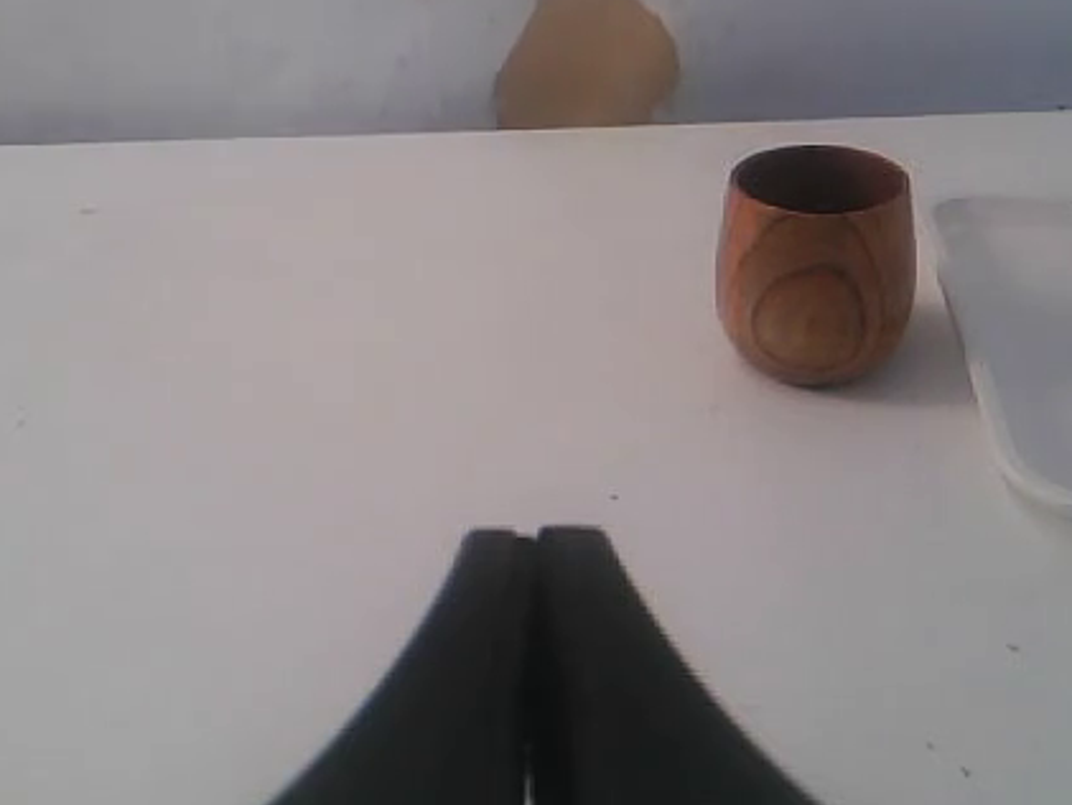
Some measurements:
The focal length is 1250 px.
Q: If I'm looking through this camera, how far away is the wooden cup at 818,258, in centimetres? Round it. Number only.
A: 45
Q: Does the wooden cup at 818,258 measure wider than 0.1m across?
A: No.
